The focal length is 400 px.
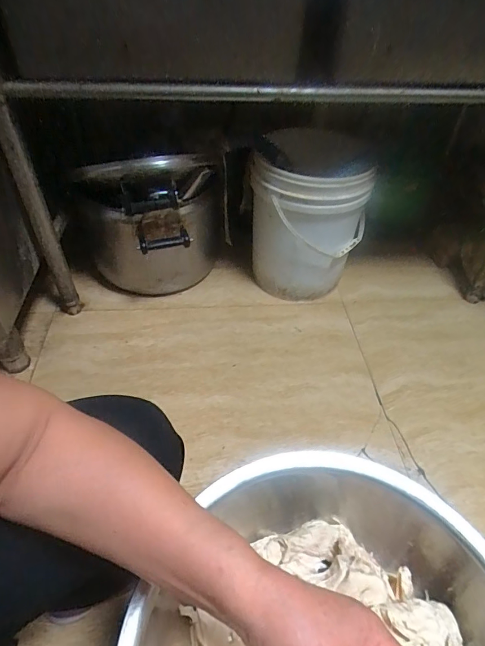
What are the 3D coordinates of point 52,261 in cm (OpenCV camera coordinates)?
(-48.5, -15.6, 103.0)

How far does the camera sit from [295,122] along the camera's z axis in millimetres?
959

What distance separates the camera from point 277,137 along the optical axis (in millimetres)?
994

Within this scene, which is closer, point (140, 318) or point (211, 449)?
point (211, 449)

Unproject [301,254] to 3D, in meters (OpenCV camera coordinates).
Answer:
(0.153, -0.177, 1.044)

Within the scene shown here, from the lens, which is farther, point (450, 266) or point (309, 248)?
point (450, 266)

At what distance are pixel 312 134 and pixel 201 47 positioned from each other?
1.487 feet

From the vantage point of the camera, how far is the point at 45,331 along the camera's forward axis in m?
1.060

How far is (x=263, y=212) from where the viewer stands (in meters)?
1.028

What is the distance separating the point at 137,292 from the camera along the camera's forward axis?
1.188 metres

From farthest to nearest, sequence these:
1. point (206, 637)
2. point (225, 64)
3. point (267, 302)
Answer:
point (267, 302) > point (225, 64) > point (206, 637)

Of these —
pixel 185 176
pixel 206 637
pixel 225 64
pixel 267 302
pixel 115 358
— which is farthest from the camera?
pixel 267 302

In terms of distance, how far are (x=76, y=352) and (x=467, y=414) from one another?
3.126 feet

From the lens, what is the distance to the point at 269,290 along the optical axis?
47.04 inches

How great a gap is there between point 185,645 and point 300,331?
78.3cm

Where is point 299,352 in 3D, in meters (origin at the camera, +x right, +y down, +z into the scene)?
(0.148, 0.077, 1.050)

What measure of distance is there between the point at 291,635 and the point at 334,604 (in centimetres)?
3.5

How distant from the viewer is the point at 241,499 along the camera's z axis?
461 millimetres

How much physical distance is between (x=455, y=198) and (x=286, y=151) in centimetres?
59.0

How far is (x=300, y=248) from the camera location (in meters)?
1.030

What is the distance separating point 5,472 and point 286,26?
77.9 cm

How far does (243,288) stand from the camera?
1.221m

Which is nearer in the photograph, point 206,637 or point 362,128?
point 206,637
